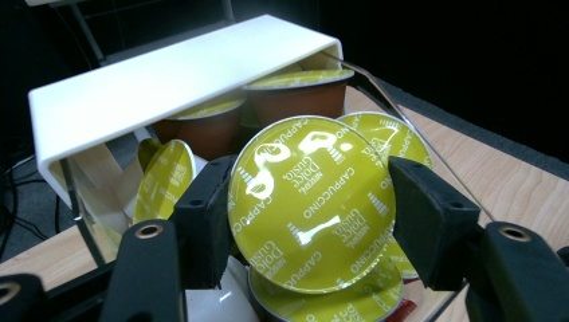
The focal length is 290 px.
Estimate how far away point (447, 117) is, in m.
1.53
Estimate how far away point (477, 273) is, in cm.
6.5
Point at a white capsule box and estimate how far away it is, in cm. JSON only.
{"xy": [167, 74], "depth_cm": 13.4}
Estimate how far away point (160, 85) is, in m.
0.13
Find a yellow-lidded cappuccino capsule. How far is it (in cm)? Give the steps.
Position in the image: (309, 201)
Endpoints: (312, 116), (312, 293)
Size in the image = 293 - 116 = 177 px
Actual size ~ 4.6 cm
Depth = focal length * actual size / size in the image = 290 * 4.6 / 177 = 7.5 cm
